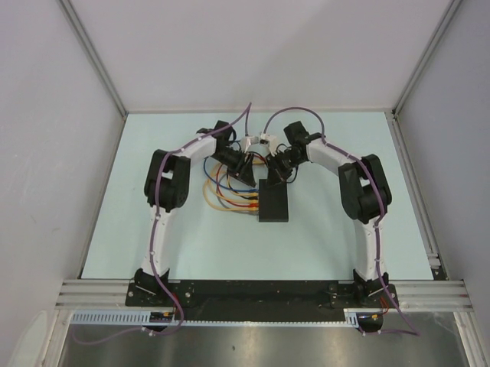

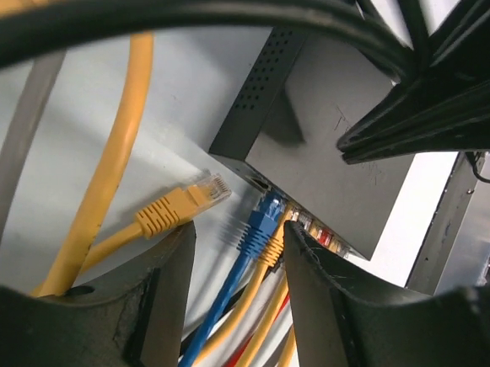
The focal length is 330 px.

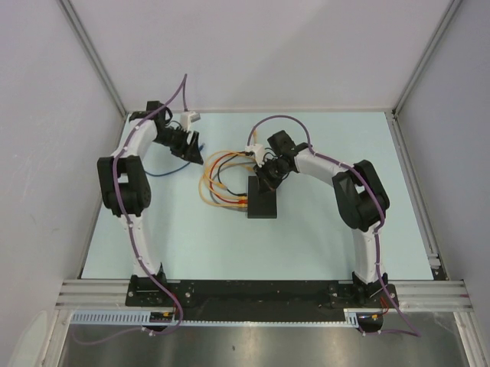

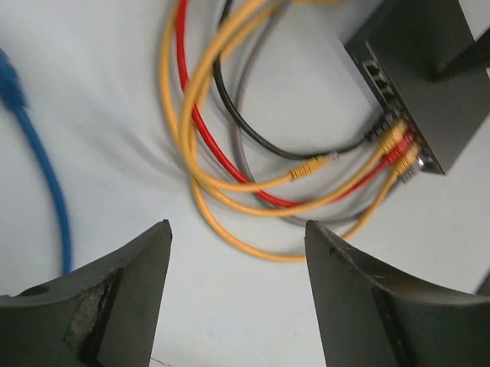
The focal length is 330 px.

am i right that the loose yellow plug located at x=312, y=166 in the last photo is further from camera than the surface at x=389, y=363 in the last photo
yes

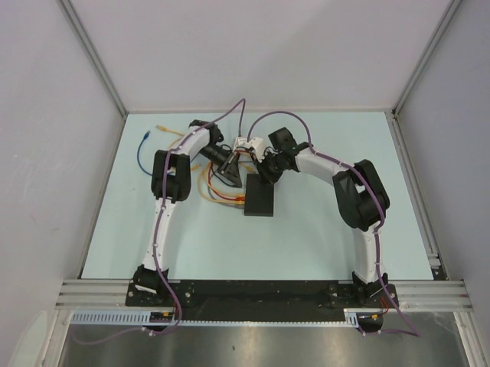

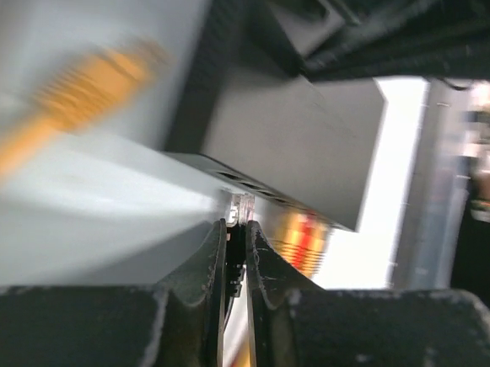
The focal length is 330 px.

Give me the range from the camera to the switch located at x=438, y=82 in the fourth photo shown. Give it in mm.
289

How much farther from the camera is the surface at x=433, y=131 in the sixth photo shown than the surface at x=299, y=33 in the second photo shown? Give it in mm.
334

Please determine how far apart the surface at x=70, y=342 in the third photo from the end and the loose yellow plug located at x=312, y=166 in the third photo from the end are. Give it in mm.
218

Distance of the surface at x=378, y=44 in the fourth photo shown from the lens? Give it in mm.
255

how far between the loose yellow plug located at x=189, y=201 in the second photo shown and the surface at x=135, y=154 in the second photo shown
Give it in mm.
29

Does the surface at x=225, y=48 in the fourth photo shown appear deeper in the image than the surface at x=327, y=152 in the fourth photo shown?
no

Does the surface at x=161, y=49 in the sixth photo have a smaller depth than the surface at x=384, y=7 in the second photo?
yes

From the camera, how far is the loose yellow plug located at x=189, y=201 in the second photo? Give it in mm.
144

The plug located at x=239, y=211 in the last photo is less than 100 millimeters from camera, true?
no

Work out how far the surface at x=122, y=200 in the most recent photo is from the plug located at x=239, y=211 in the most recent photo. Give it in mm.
58

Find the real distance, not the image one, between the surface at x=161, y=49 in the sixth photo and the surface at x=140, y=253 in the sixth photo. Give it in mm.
76

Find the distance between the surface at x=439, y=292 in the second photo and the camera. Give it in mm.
498

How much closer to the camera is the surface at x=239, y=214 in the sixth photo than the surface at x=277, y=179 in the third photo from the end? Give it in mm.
90

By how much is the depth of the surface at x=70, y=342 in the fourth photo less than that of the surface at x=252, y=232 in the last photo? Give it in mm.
66

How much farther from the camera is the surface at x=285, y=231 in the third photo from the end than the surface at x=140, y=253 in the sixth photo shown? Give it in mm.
149

